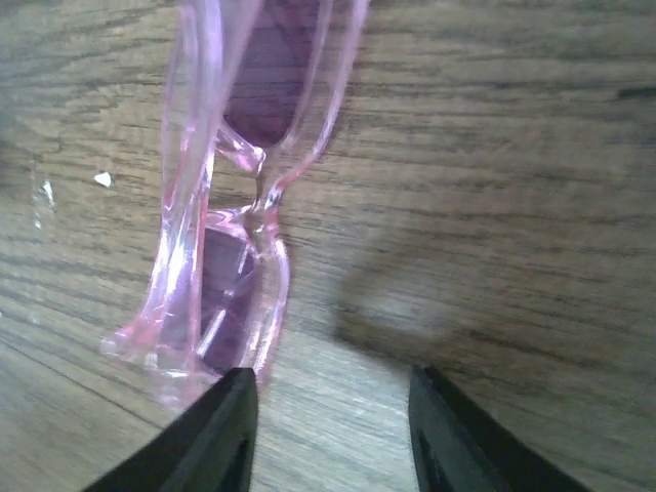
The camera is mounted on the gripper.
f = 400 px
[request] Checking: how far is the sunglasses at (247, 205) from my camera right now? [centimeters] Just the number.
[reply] 11.6
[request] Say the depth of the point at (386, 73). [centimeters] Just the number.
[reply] 9.1
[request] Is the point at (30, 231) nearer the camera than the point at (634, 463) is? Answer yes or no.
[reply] No
